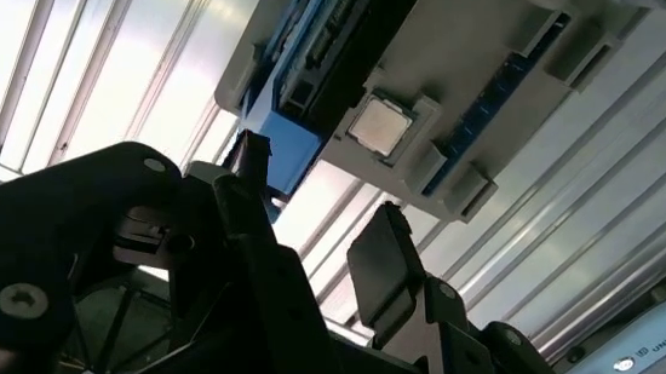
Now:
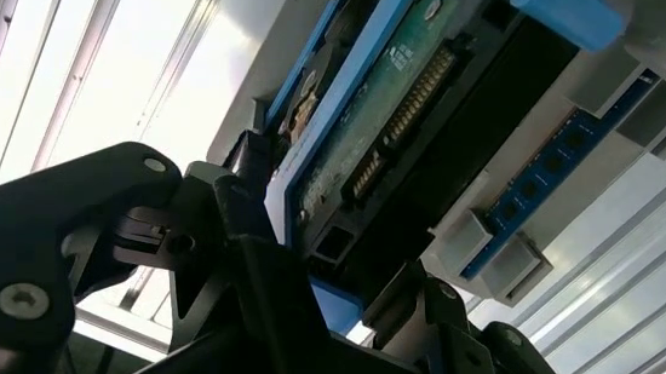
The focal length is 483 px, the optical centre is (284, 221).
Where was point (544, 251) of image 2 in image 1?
[494, 178]
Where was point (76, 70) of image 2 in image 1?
[110, 24]
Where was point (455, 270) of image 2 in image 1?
[417, 190]
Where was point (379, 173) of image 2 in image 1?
[328, 43]
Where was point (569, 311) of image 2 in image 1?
[521, 237]
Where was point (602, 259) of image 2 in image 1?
[545, 188]
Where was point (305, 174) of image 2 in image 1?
[286, 65]
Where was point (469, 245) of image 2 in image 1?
[428, 167]
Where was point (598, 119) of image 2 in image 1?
[525, 58]
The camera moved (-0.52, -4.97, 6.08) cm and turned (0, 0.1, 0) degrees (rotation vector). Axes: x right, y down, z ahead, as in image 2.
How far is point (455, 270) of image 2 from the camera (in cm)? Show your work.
In image 1: (417, 190)
Lens distortion: small
Without the rotation = (417, 190) rotated by (0, -0.1, 0) degrees = (416, 190)
Parallax in y = 190 - 270 = -80 px
Pixels from centre = 190 - 221 = -31 px
Depth = (focal length * move down - pixels from centre * move ahead) / parallax = (483 * (-4.97) - (-31) * 6.08) / (-80) = (-2400.51 - (-188.48)) / (-80) = -2212.03 / (-80) = 27.7 cm
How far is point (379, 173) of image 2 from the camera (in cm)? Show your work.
In image 1: (328, 43)
Lens distortion: small
Without the rotation = (328, 43) rotated by (0, -0.1, 0) degrees = (327, 43)
Parallax in y = 43 - 173 = -130 px
Pixels from centre = 43 - 221 = -178 px
Depth = (focal length * move down - pixels from centre * move ahead) / parallax = (483 * (-4.97) - (-178) * 6.08) / (-130) = (-2400.51 - (-1082.24)) / (-130) = -1318.27 / (-130) = 10.1 cm
